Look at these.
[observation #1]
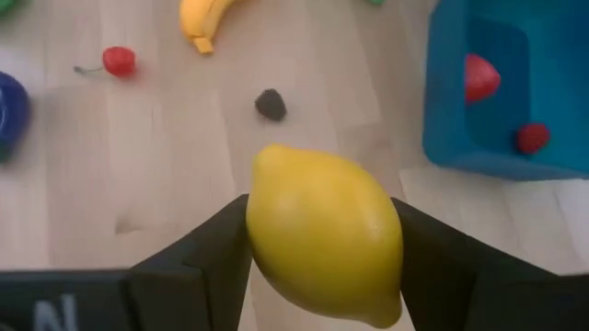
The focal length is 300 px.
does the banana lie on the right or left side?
Left
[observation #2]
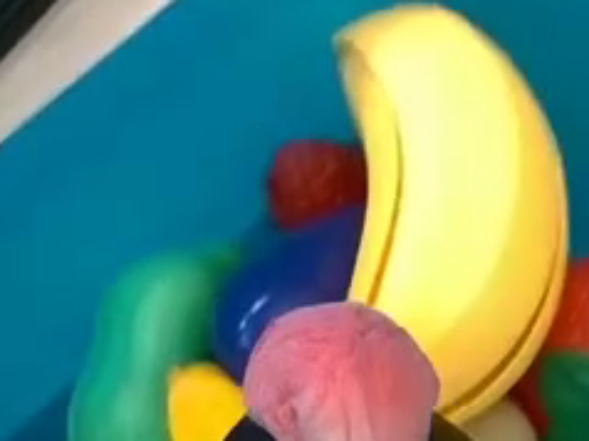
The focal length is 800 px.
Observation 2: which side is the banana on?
Right
